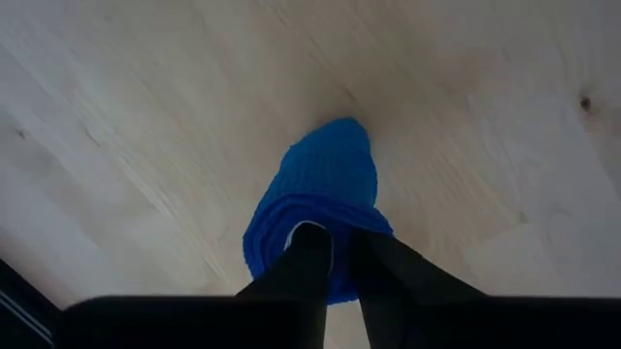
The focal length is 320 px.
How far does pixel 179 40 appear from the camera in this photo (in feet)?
0.58

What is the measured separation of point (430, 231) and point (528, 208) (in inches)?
2.14

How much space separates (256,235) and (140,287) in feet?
0.80

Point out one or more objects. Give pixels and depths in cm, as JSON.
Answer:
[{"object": "bandage", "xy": [315, 209], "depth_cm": 9.2}]

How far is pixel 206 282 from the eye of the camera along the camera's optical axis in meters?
0.26

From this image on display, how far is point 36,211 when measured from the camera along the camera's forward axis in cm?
26.8

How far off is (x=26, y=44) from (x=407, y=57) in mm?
235

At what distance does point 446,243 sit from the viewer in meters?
0.20

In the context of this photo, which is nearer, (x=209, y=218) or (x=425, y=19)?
(x=425, y=19)

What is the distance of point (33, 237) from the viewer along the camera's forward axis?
0.932 feet

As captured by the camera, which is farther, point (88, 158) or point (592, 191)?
point (88, 158)

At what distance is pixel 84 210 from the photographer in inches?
10.00

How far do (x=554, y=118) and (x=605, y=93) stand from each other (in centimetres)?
2.2

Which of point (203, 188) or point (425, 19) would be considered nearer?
point (425, 19)

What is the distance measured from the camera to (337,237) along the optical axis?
0.301 ft

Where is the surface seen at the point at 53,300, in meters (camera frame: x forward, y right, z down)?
(0.322, -0.268, 0.127)

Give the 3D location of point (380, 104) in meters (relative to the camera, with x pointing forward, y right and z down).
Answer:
(0.169, 0.037, -0.039)

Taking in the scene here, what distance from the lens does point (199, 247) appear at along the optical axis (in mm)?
243
